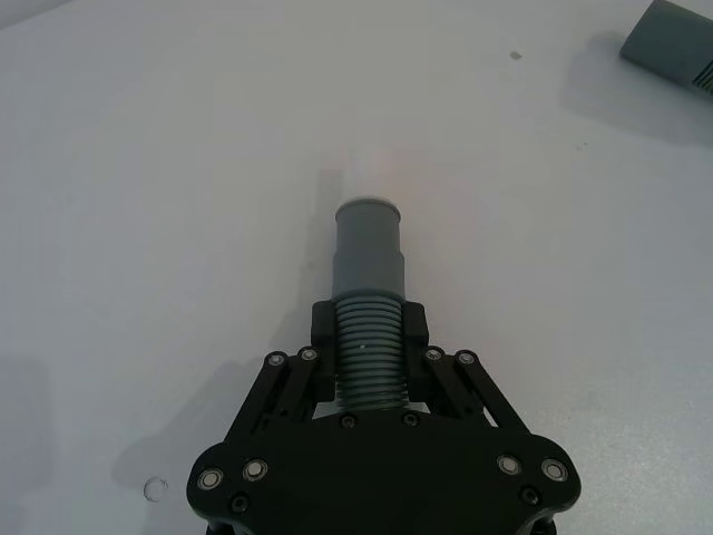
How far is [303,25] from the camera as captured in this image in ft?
0.709

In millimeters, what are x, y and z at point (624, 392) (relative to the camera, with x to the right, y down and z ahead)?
(101, 46, 163)

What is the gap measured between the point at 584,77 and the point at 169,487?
270mm

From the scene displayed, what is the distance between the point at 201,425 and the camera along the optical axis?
0.514 ft

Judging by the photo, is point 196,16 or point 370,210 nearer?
point 370,210

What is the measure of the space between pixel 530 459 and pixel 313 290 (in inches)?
4.03

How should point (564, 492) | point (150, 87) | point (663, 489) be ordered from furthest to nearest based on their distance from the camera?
1. point (150, 87)
2. point (663, 489)
3. point (564, 492)

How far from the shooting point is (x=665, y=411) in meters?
0.164

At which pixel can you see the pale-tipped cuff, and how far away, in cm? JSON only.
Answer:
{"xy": [368, 245], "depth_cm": 15.8}

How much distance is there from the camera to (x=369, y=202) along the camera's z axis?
0.548 feet

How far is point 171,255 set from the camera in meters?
0.179

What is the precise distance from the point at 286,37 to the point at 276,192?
86 millimetres

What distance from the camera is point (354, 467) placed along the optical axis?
95mm

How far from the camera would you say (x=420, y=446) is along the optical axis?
0.100m

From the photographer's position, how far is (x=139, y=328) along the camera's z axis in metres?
0.165

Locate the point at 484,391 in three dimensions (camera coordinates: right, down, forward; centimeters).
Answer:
(3.7, 3.5, 12.7)

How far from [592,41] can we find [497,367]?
0.197m

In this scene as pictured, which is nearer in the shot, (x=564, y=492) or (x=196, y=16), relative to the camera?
(x=564, y=492)
